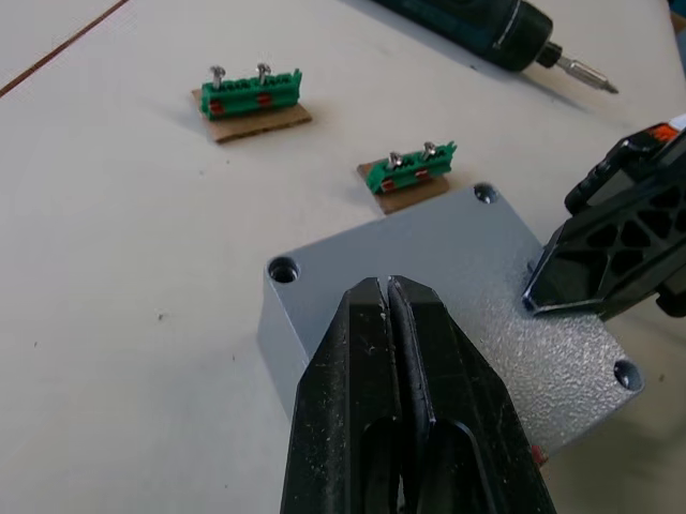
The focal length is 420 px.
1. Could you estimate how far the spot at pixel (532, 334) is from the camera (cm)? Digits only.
11.4
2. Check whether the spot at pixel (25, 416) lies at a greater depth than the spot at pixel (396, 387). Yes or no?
Yes
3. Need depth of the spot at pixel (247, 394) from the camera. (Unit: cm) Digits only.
14.3
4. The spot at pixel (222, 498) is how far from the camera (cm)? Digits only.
12.6
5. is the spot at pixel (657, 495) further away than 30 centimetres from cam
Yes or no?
No
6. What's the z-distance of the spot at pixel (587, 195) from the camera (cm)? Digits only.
16.5
